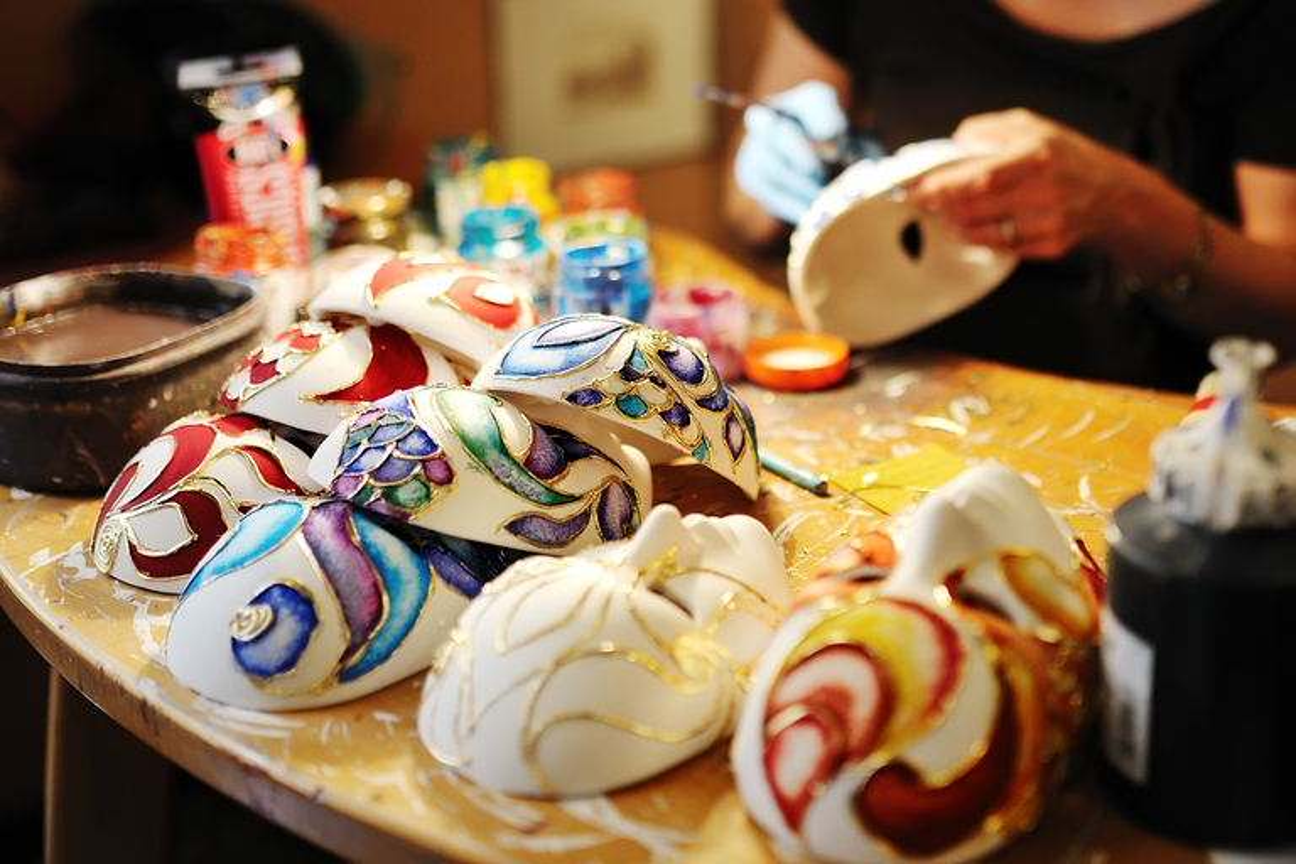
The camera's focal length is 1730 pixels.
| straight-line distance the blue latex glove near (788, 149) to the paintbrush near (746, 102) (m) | 0.05 |
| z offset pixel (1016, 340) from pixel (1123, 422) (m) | 0.32 |
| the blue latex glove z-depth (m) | 1.30 |
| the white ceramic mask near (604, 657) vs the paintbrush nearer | white ceramic mask |
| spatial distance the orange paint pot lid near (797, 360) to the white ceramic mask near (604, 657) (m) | 0.44 |
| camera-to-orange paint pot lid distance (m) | 1.20 |
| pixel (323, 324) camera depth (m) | 0.98 |
